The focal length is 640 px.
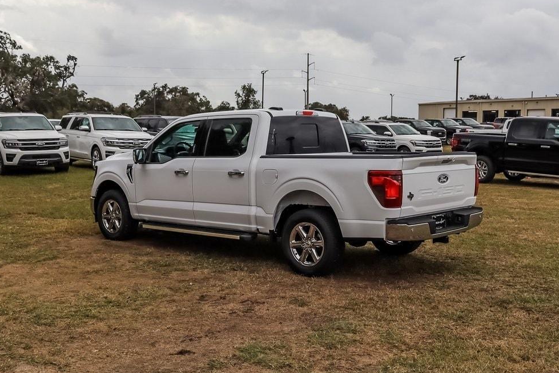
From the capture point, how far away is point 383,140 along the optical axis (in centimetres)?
2468

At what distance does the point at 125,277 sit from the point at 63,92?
71371 millimetres

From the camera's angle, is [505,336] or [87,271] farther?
[87,271]

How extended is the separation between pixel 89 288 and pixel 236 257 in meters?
2.12

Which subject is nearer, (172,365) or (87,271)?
(172,365)

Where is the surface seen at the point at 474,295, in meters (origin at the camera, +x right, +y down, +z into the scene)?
(1.93, 1.07, 6.37)

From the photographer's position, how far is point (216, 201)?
7.88 meters

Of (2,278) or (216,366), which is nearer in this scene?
(216,366)

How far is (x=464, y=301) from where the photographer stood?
6.14 meters

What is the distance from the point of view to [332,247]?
6782 mm

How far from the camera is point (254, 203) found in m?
7.51

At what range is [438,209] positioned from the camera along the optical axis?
6.91 metres

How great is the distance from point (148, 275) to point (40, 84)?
69.4 meters

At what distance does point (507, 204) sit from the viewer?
43.7ft

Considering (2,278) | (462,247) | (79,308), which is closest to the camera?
(79,308)

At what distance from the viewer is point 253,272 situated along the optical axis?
7363 millimetres

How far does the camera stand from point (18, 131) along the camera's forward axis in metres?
19.5

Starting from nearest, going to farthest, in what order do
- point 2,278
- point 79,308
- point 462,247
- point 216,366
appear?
1. point 216,366
2. point 79,308
3. point 2,278
4. point 462,247

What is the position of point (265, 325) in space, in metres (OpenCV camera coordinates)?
(-0.12, 1.18, 5.43)

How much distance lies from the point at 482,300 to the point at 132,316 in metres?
3.28

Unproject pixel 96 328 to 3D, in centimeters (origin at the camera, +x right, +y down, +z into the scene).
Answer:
(-152, 118, 535)

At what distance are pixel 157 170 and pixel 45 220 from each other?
11.6 feet

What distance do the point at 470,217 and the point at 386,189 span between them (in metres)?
1.33
